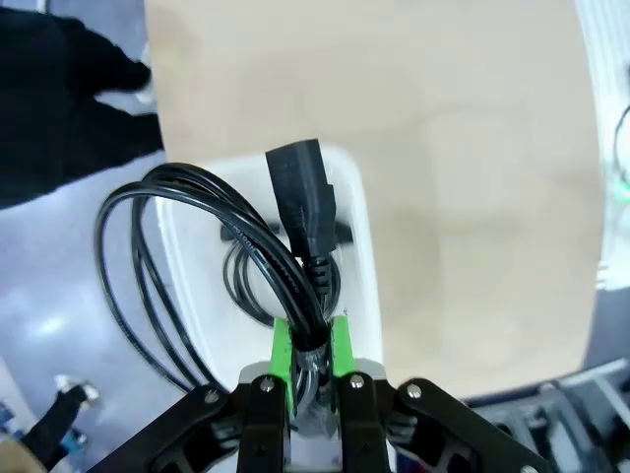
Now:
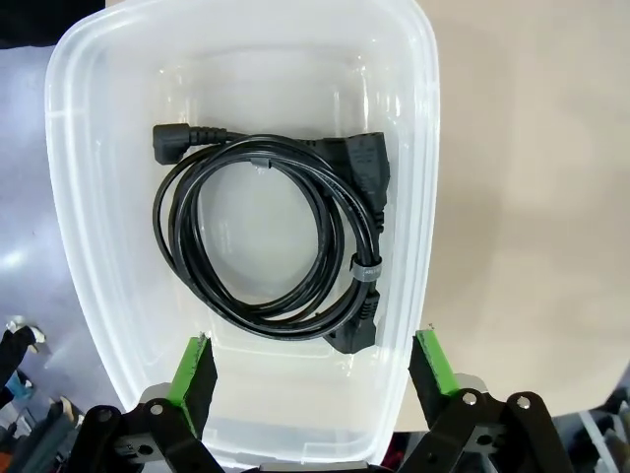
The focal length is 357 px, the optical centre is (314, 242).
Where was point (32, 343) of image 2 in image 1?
[86, 399]
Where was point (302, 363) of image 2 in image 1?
hidden
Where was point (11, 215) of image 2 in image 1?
[56, 284]
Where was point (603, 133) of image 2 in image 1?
[508, 170]
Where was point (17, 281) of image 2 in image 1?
[66, 343]
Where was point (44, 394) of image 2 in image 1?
[98, 447]
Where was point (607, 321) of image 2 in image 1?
[551, 301]
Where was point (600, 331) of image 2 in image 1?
[548, 310]
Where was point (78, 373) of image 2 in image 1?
[132, 424]
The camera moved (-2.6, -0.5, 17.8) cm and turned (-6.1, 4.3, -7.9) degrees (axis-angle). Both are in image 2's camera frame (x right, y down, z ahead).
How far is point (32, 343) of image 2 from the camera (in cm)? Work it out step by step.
Same point in image 1: (86, 399)
Lens distortion: too large to triangulate
Estimated depth ≈ 168.0 cm
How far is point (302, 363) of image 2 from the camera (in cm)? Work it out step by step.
Same point in image 1: hidden, so can't triangulate
Estimated depth ≈ 33.5 cm
